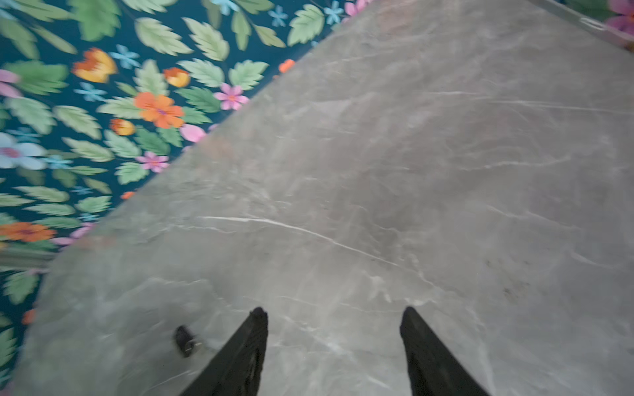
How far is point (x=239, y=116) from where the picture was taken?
approximately 17 inches
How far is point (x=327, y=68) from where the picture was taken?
approximately 15 inches
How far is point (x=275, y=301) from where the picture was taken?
approximately 11 inches
